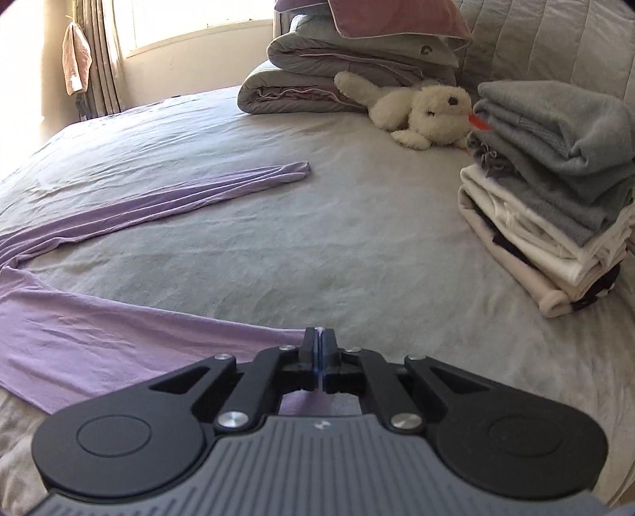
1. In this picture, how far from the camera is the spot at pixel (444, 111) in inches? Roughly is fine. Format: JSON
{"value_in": 18}
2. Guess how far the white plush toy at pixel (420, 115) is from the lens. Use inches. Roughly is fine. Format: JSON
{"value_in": 19}
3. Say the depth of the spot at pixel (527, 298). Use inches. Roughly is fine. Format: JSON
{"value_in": 9}
